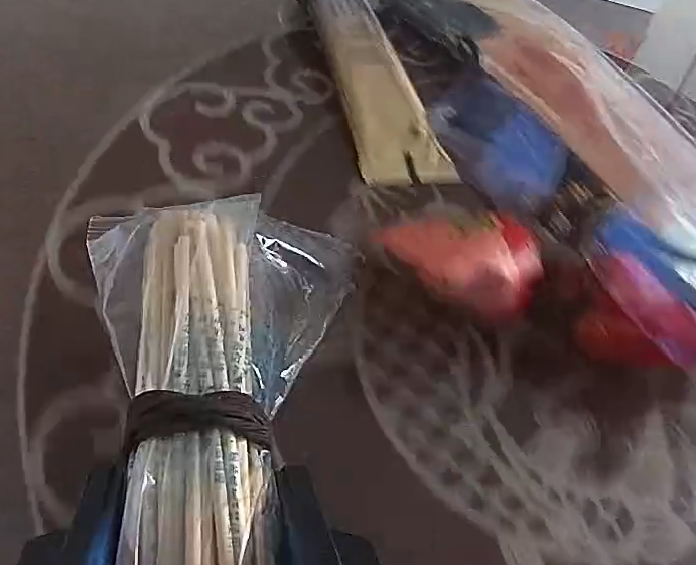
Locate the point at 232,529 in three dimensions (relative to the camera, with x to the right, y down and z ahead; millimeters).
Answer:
(-16, 36, 86)

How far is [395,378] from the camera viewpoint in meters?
0.148

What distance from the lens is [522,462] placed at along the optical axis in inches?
5.60

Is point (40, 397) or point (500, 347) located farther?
point (500, 347)

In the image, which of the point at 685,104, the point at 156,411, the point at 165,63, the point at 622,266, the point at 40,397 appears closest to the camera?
the point at 156,411

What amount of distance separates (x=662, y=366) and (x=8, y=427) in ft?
0.560

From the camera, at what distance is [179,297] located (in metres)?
0.111

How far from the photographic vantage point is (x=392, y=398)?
144mm

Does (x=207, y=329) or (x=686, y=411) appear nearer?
(x=207, y=329)

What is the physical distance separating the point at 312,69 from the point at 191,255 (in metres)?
0.121

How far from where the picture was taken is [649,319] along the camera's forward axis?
0.150 meters

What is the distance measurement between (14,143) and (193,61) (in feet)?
0.230

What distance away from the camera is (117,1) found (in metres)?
0.224

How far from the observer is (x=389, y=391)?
0.477 feet

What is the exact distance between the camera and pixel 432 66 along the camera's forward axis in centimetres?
23.1

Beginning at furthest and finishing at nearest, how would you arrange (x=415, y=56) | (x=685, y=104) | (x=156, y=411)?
(x=685, y=104) > (x=415, y=56) > (x=156, y=411)

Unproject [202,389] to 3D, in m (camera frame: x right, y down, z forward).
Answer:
(-0.023, 0.017, 0.098)

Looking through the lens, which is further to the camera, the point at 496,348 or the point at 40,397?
the point at 496,348

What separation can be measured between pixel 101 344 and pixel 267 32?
0.145 m

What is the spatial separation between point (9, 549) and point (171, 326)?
0.059 meters

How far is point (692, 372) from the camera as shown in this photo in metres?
0.173

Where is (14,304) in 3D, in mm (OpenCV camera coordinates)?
(-81, 5, 136)
